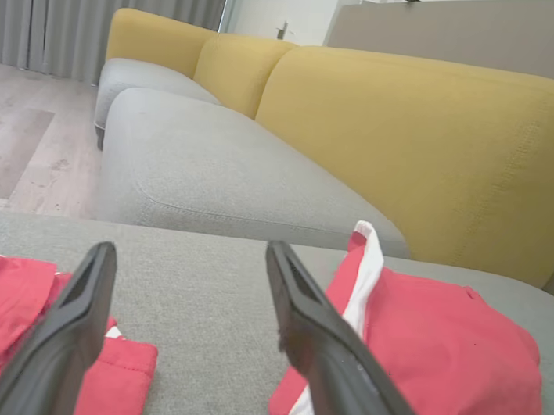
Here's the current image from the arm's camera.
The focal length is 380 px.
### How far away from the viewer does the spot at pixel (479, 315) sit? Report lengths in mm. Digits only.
340

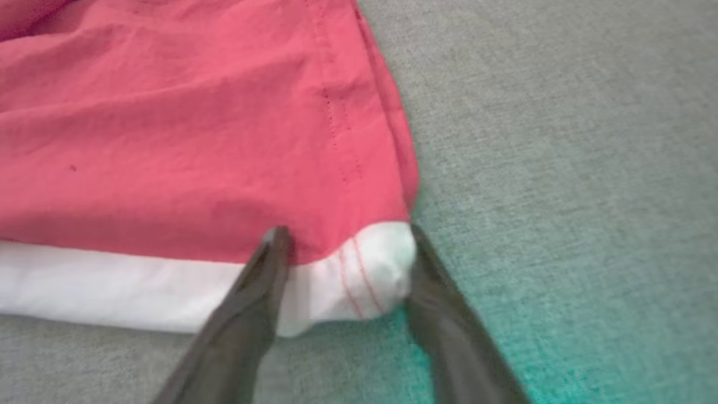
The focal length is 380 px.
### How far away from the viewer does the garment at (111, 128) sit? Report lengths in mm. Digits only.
124

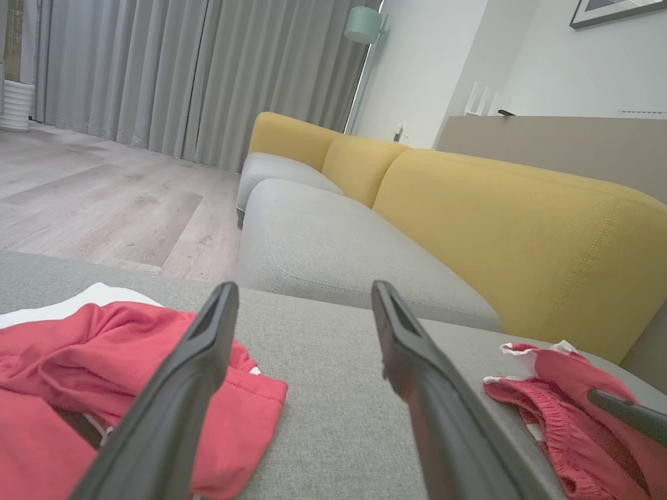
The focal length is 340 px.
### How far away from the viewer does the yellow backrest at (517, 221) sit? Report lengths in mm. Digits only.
888

